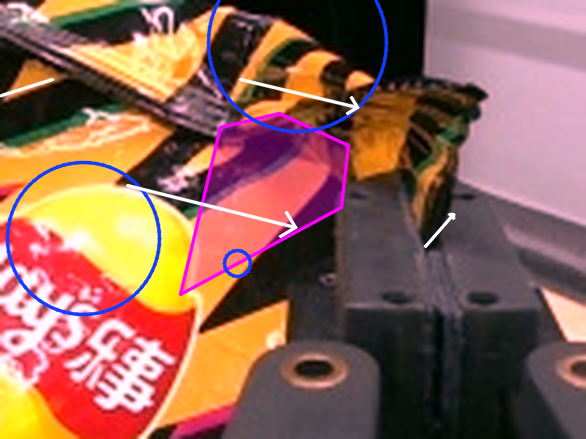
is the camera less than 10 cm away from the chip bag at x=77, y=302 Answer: no
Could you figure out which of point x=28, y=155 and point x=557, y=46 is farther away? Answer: point x=557, y=46
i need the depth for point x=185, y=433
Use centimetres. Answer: 15.3
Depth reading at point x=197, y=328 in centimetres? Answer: 15.8
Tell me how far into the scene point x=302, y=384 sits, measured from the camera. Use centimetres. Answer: 6.9
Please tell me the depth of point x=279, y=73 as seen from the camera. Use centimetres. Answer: 17.4
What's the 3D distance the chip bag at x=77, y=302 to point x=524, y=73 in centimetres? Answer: 160.0
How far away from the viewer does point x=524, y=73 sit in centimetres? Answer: 164.1
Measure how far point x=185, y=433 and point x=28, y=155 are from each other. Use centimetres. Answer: 6.7
